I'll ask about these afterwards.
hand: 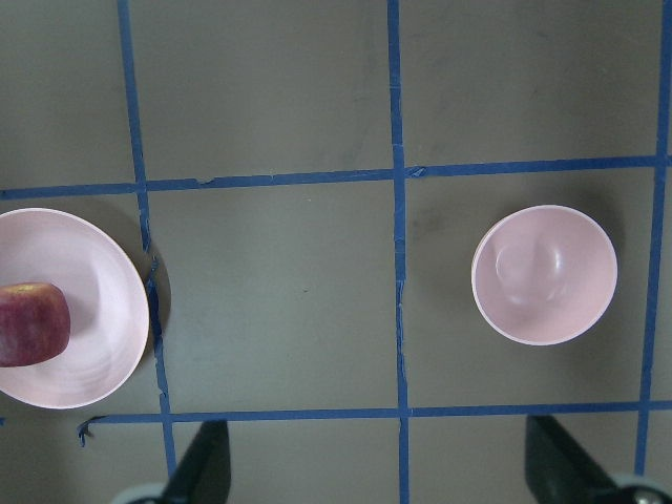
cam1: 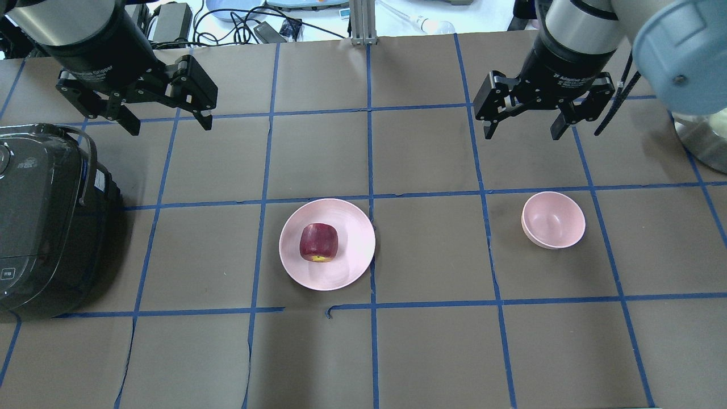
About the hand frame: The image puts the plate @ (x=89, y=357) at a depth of 480 millimetres.
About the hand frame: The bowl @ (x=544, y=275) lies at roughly 448 millimetres from the camera.
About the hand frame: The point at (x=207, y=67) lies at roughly 433 millimetres from the camera.
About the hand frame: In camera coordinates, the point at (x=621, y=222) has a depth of 443 millimetres.
